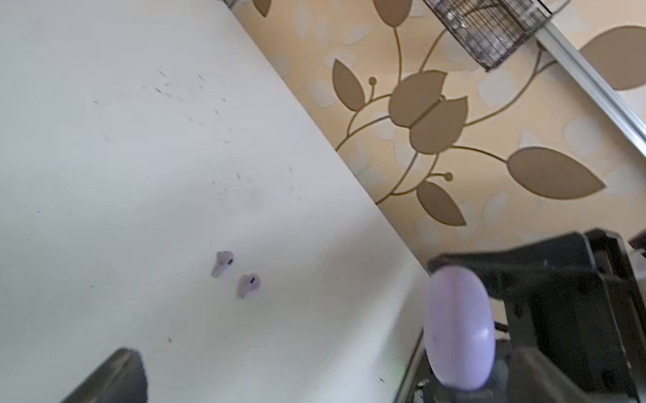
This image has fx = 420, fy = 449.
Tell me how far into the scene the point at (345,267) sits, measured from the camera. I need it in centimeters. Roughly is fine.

approximately 64 cm

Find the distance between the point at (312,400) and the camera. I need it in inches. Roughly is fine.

approximately 19 in

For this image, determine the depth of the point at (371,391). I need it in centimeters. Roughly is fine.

approximately 54 cm

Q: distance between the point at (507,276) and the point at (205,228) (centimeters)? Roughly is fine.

approximately 36 cm

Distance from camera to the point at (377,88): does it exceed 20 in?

yes

